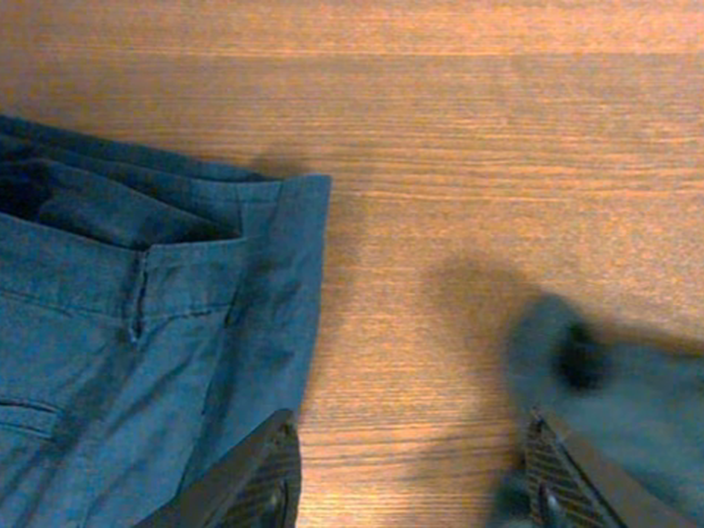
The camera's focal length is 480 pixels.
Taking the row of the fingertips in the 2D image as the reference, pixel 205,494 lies below it.
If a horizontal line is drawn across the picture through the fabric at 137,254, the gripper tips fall below it.
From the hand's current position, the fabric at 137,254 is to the left.
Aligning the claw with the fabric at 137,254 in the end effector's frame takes 153 millimeters to the left and 37 millimeters down.
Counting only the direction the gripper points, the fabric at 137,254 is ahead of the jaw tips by 165 millimeters.
